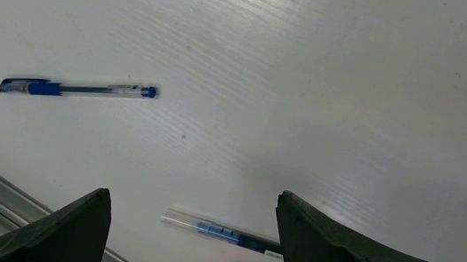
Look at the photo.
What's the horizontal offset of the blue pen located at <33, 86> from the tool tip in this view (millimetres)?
Should be 136 millimetres to the left.
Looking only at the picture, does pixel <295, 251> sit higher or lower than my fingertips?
In the picture, pixel <295, 251> appears lower than the fingertips.
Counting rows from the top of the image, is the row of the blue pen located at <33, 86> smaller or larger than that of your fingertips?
The row number is smaller for the blue pen located at <33, 86>.
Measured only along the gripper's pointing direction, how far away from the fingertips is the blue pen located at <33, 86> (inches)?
That'd be 5.5 inches.
